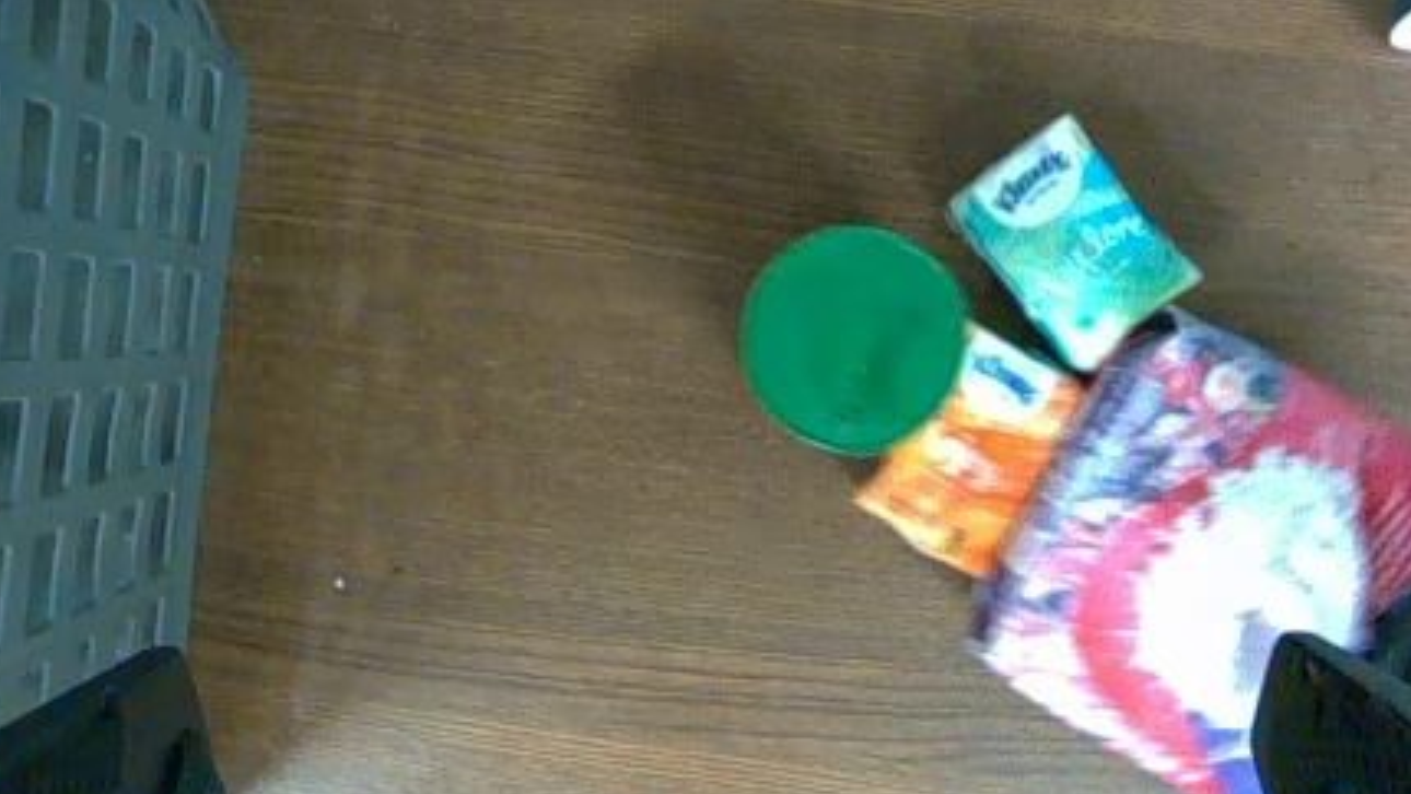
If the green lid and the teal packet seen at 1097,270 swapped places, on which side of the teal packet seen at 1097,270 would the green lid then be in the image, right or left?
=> right
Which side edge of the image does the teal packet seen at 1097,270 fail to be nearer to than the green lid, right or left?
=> left
